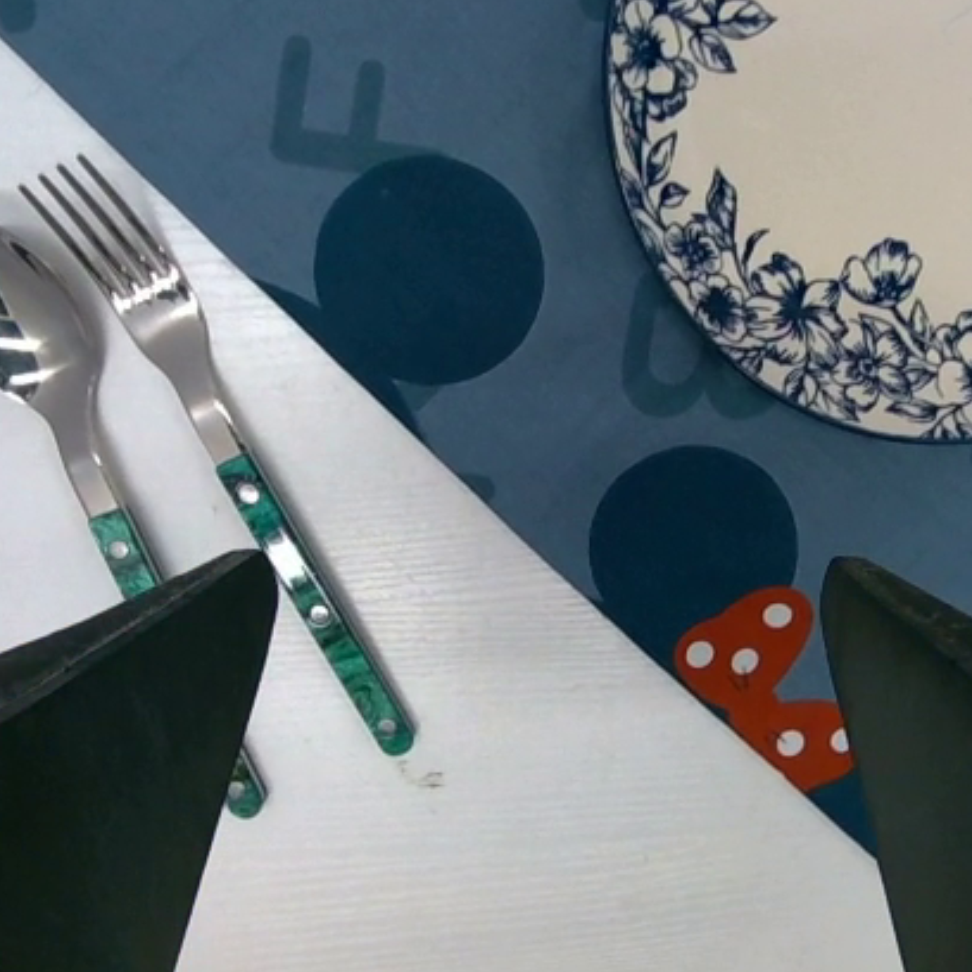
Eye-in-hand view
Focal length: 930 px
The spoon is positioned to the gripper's left.
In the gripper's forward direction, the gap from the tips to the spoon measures 4.8 inches.
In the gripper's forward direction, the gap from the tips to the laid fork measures 6.0 inches.
